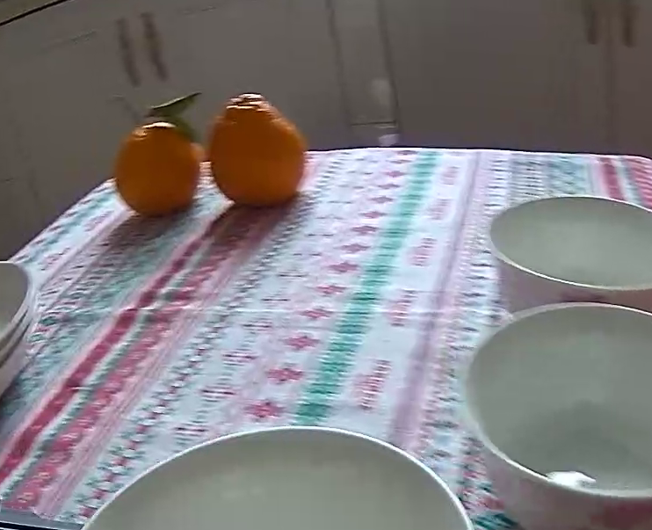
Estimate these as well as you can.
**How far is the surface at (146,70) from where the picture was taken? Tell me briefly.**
It's about 1211 mm away.

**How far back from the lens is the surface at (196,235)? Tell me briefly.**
Looks like 516 mm.

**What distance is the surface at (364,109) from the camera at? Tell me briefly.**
Depth: 1165 mm.

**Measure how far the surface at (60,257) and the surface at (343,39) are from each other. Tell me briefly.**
Close to 737 mm.

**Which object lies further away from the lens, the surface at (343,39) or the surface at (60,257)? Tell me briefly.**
The surface at (343,39) is the farther one.

